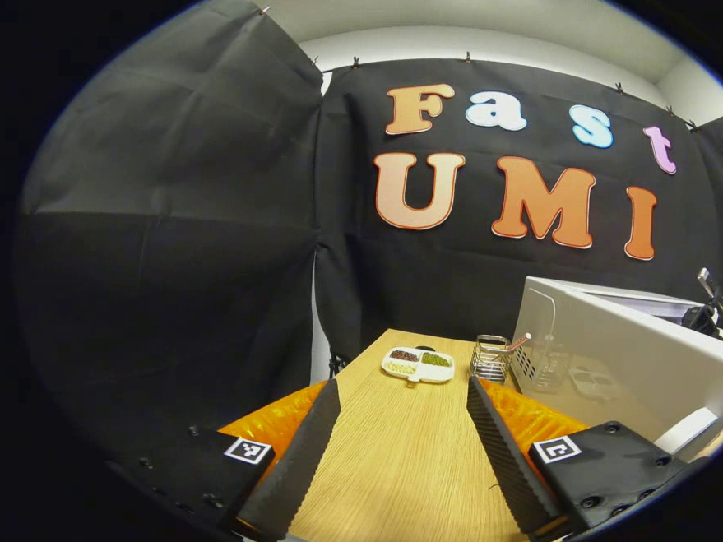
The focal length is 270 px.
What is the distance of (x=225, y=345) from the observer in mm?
649

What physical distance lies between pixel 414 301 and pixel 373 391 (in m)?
0.550

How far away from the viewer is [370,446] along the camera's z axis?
26.9 centimetres

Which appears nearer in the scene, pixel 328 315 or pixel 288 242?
pixel 288 242

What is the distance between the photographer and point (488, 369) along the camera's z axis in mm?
473

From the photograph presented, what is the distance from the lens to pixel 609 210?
59.3cm

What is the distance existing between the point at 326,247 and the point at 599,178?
3.698 ft

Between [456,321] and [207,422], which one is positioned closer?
[207,422]

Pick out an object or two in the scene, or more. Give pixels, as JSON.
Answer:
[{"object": "glossy white microwave door", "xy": [639, 365]}, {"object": "small wire basket", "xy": [489, 357]}]

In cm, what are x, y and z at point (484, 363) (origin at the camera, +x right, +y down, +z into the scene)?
(25.8, 22.7, 48.6)

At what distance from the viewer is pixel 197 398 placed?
0.534 meters

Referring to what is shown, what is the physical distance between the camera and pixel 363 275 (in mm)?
1049

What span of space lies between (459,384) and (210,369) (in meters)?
0.630

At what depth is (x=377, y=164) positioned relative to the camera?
0.940 m

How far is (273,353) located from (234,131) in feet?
2.693

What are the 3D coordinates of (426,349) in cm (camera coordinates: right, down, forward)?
(17.0, 24.0, 66.4)

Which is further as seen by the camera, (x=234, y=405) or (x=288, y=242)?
(x=288, y=242)

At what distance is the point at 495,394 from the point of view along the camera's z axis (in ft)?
0.368
